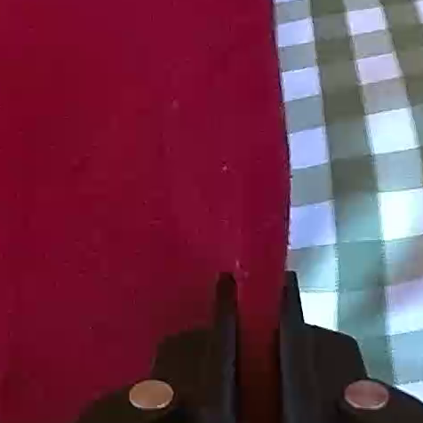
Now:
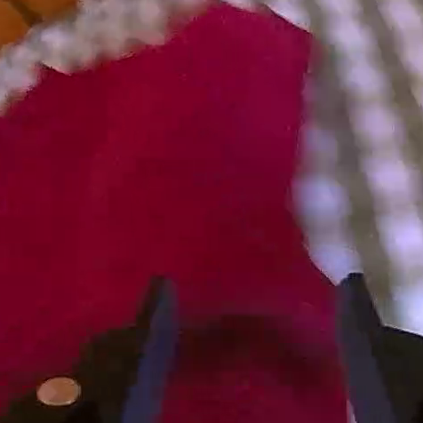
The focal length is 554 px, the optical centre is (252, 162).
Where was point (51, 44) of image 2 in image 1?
out of view
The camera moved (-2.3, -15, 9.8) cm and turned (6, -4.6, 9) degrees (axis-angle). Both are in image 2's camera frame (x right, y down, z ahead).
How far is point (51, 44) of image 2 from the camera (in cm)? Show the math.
In image 1: out of view, so can't triangulate
Depth by eye ~ 40.5 cm
